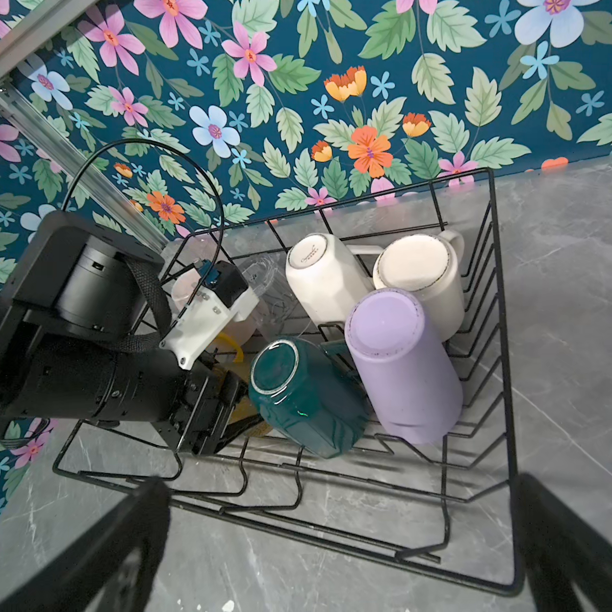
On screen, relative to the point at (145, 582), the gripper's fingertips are higher.
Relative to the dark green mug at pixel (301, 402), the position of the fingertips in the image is lower.
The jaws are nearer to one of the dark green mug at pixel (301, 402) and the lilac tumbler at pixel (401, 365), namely the lilac tumbler.
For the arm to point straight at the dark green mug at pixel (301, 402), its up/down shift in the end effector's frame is 10.7 cm down.
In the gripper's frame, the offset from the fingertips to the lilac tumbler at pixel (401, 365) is 4.9 cm right, 5.8 cm down and 13.1 cm forward.
